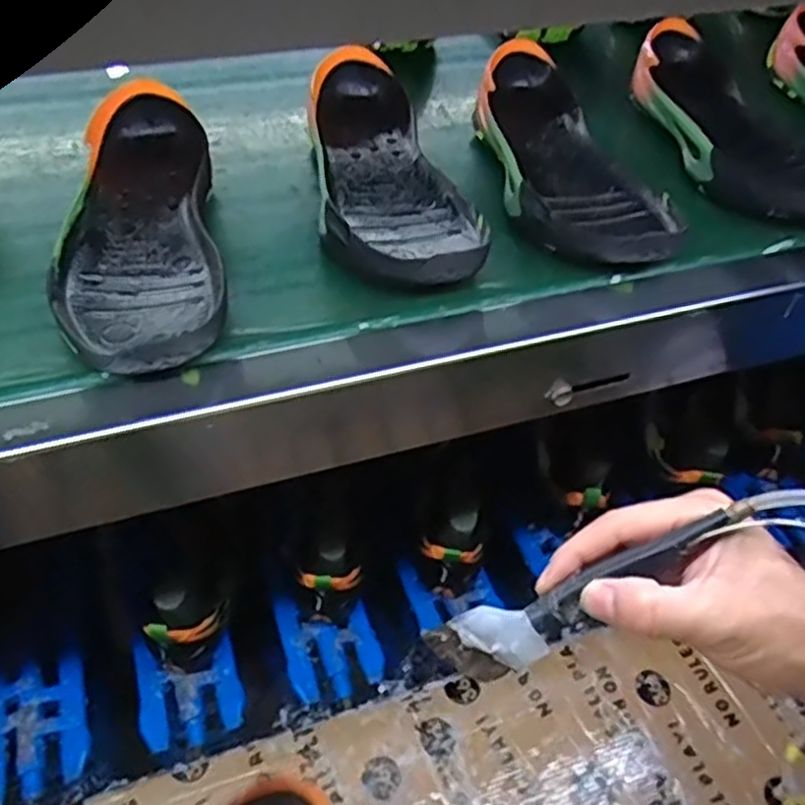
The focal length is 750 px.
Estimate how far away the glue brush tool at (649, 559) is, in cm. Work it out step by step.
Opposite edges: (452, 631), (757, 507)
Real span across the line of sight ≈ 15.2 cm
Span in pixels = √((757 − 452)² + (631 − 507)²) = 329 px
Distance = focal length × real span / span in pixels = 750 × 15.2 / 329 = 34.7 cm
